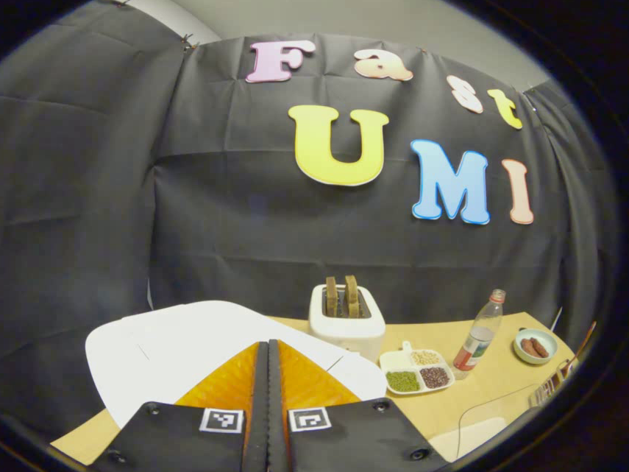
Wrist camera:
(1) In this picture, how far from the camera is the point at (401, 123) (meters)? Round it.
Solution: About 0.73 meters from the camera.
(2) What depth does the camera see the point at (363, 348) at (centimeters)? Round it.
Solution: Around 34 centimeters.
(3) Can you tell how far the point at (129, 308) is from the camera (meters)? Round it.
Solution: Close to 0.66 meters.
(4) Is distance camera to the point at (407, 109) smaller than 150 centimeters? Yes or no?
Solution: yes
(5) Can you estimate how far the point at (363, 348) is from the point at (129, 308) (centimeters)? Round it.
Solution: The distance is about 86 centimeters.
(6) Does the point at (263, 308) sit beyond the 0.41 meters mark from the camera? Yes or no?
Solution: yes
